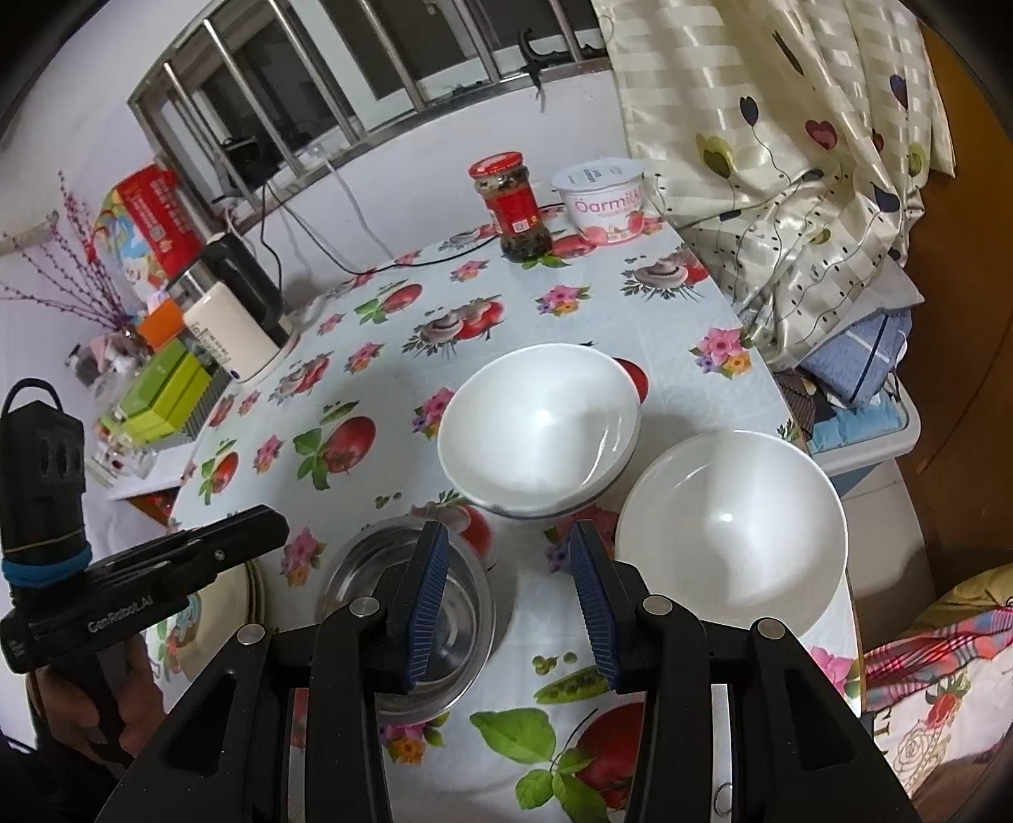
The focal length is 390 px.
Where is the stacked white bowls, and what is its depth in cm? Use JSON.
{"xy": [539, 431], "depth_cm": 24.0}
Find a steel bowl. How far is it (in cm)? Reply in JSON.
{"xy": [461, 633], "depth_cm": 20.6}
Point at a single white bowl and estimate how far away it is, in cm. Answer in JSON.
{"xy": [727, 525], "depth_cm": 17.9}
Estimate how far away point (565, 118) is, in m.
0.491
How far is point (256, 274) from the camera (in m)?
0.441
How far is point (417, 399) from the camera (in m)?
0.363
